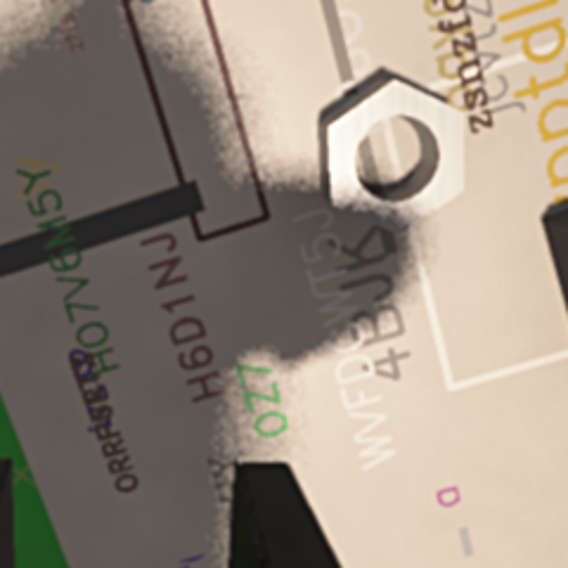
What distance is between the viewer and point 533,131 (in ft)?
0.801

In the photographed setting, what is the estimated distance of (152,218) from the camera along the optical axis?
0.771 feet

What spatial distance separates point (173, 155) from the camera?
23.2 centimetres

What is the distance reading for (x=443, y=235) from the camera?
24.7 centimetres

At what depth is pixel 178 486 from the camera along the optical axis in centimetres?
25.2
